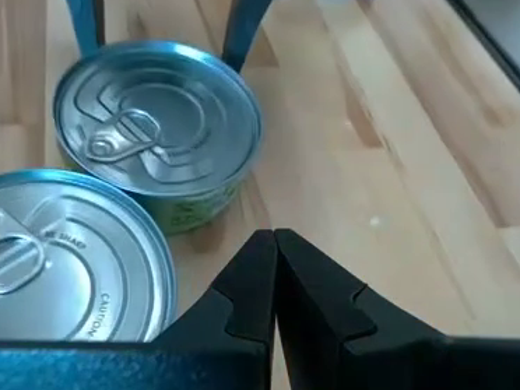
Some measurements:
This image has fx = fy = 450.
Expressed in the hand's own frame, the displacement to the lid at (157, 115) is 3.8 centimeters left, 2.0 centimeters up and 6.1 centimeters forward.
